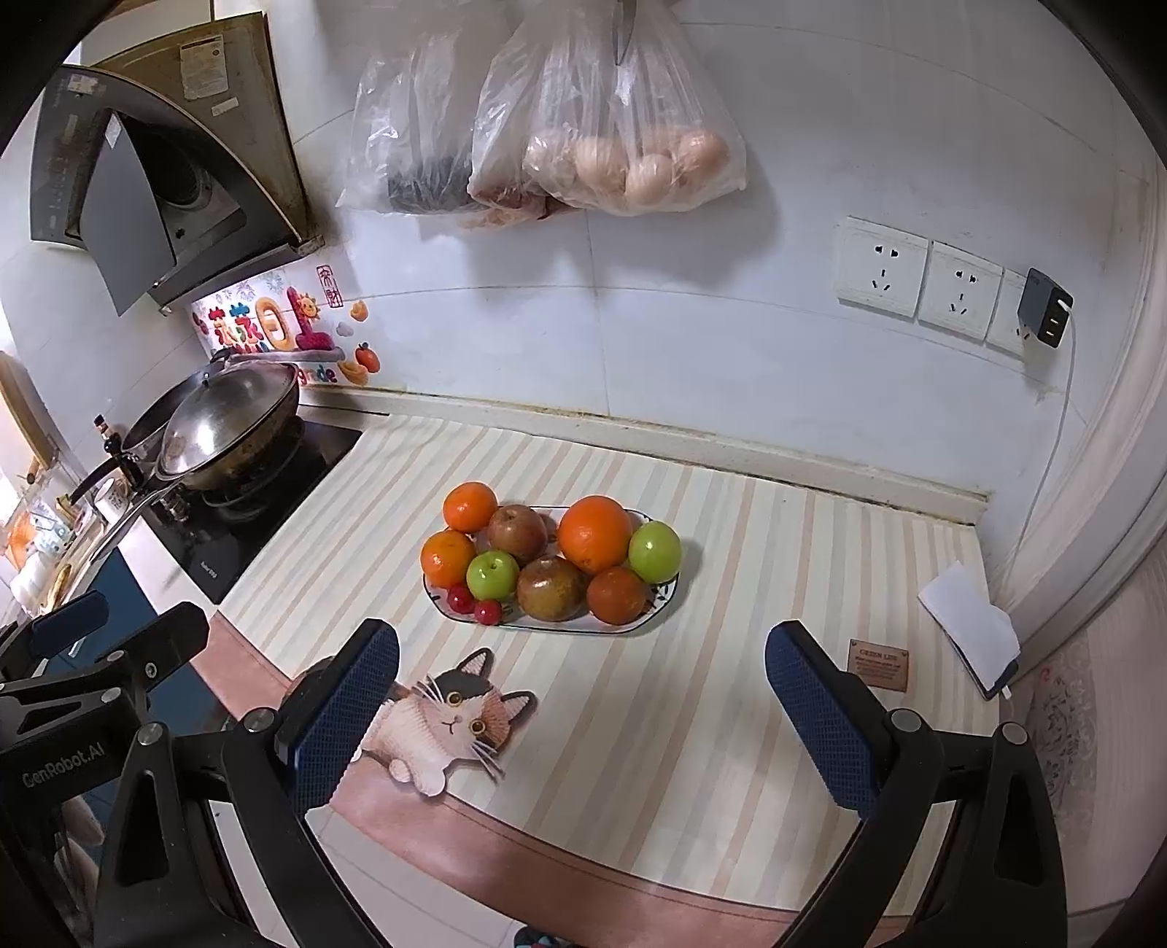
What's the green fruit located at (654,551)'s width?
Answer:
The physical width of the green fruit located at (654,551) comes out to 2.0 inches.
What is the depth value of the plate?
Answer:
The image puts the plate at a depth of 17.1 inches.
